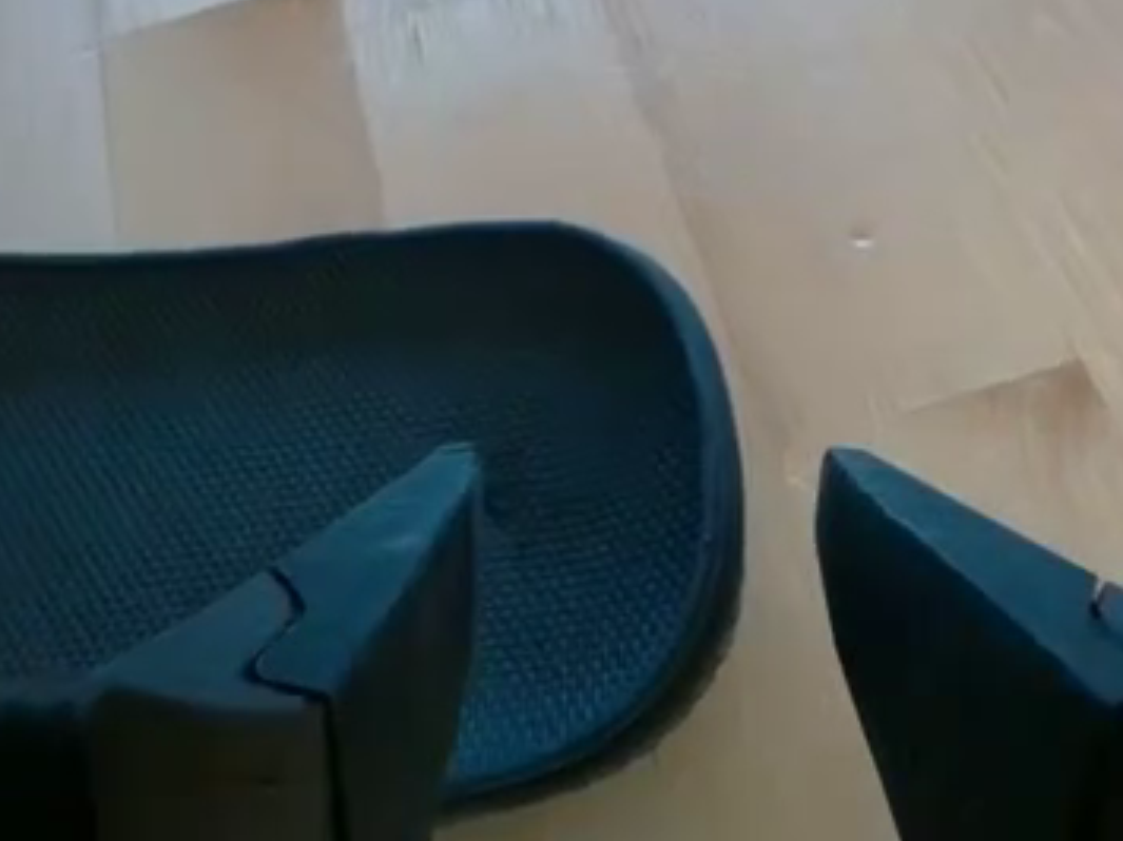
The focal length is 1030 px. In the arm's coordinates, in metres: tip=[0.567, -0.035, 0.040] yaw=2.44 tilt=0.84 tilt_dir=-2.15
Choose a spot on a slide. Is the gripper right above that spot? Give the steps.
Slide: at (175, 494)
Where the gripper would land: (664, 533)
Error right in the image ≈ -0.065 m
Error up in the image ≈ 0.009 m
Image right, in the arm's axes = (cos(yaw), sin(yaw)) = (cos(2.44), sin(2.44)) = (-0.764, 0.645)
Image up, in the arm's axes = (-sin(yaw), cos(yaw)) = (-0.645, -0.764)
Move = error right × image right + error up × image up = -0.065 × (-0.764, 0.645) + 0.009 × (-0.645, -0.764) = (0.044, -0.049) m
Target = tip + move = (0.567, -0.035) + (0.044, -0.049) = (0.611, -0.084) m
Length of the move = √(0.044² + (-0.049)²) = 0.066 m
Lined up (within 0.02 m)? 0.066 ≥ 0.02, so no
